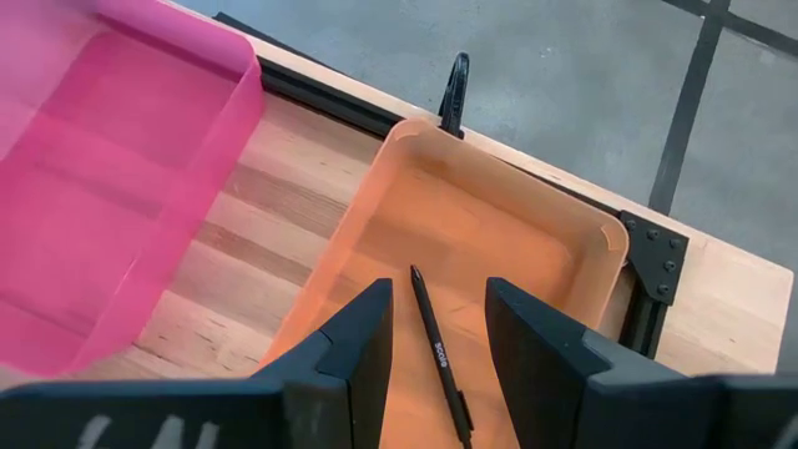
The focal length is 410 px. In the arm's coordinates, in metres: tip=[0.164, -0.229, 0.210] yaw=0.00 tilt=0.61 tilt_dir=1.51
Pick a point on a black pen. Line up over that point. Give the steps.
Black pen: pixel (435, 349)
Going straight down, the gripper lands at: (406, 319)
Error right in the picture ~ 0.023 m
Error up in the picture ~ -0.023 m
Picture right, in the arm's axes = (cos(yaw), sin(yaw)) = (cos(0.00), sin(0.00)) = (1.000, 0.000)
Picture up, in the arm's axes = (-sin(yaw), cos(yaw)) = (0.000, 1.000)
Move = error right * picture right + error up * picture up = 0.023 * (1.000, 0.000) + (-0.023) * (0.000, 1.000) = (0.023, -0.023) m
Goal = tip + move = (0.164, -0.229) + (0.023, -0.023) = (0.187, -0.252) m
Distance to move = sqrt(0.023**2 + (-0.023)**2) = 0.033 m
Lined up already (within 0.02 m)? 0.033 >= 0.02, so no
